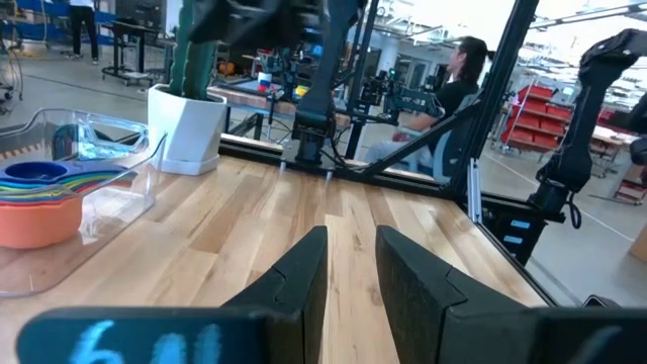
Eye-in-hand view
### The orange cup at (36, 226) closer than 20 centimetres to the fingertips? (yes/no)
no

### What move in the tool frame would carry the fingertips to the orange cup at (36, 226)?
30.4 centimetres to the left / 9.7 centimetres down / 19.7 centimetres forward

